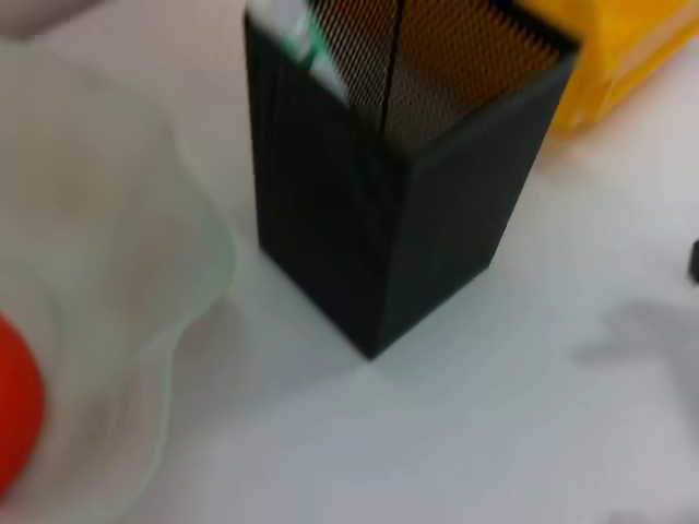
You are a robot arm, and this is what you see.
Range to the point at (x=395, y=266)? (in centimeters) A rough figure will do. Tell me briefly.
From the viewpoint of this photo, the point at (x=395, y=266) is 21 cm away.
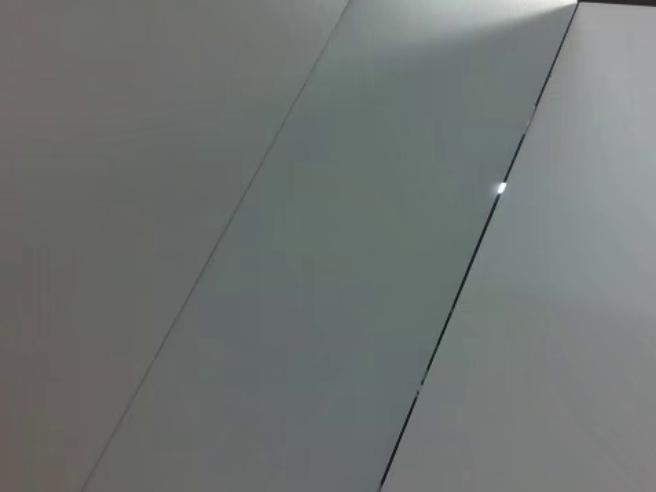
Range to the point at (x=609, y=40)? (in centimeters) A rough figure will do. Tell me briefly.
From the viewpoint of this photo, the point at (x=609, y=40) is 110 cm away.
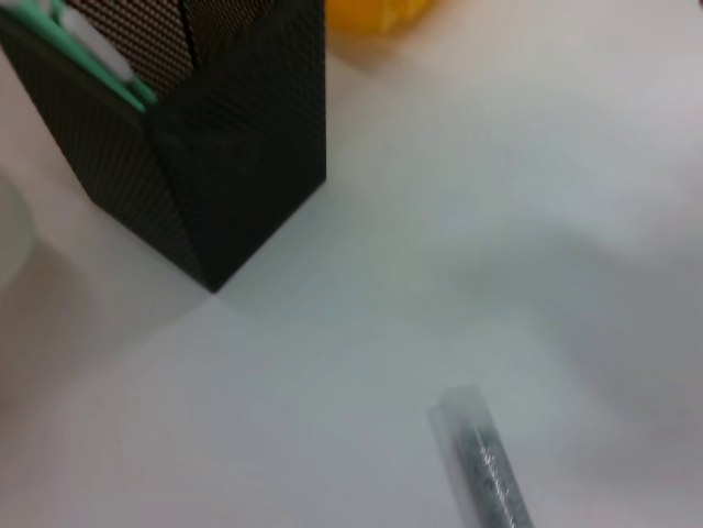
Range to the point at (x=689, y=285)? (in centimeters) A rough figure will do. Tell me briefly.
From the viewpoint of this photo, the point at (x=689, y=285) is 27 cm away.
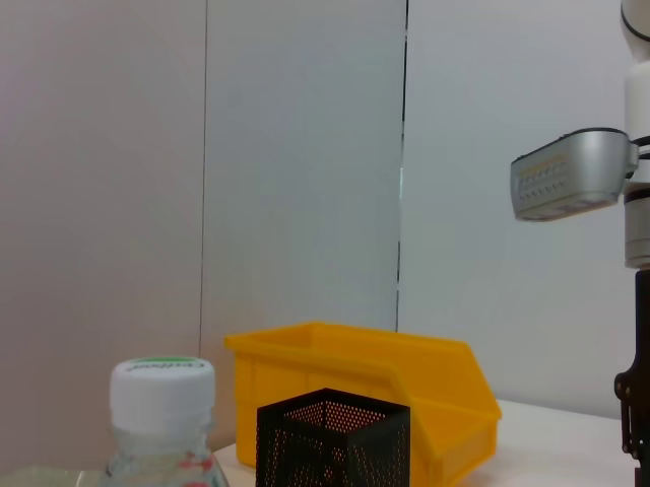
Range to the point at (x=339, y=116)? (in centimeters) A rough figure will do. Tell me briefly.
From the viewpoint of this photo, the point at (x=339, y=116) is 79 cm away.
